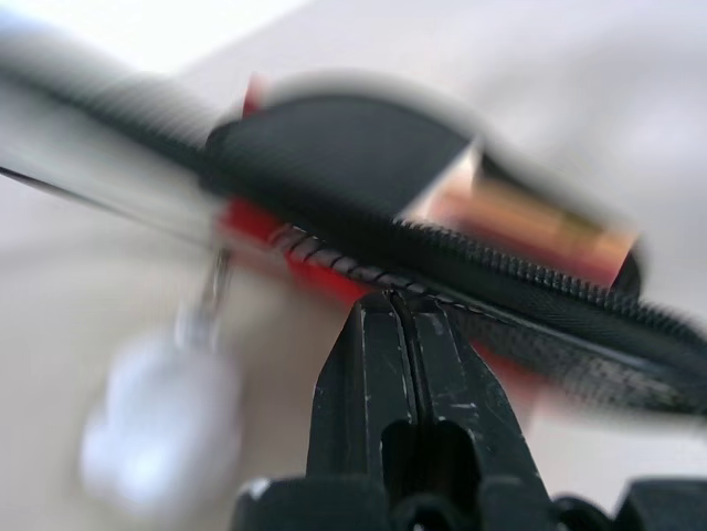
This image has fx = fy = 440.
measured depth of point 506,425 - 61 mm
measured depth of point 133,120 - 109 mm
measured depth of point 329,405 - 66 mm
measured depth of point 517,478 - 56 mm
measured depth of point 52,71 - 109 mm
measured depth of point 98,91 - 111 mm
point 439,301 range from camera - 89 mm
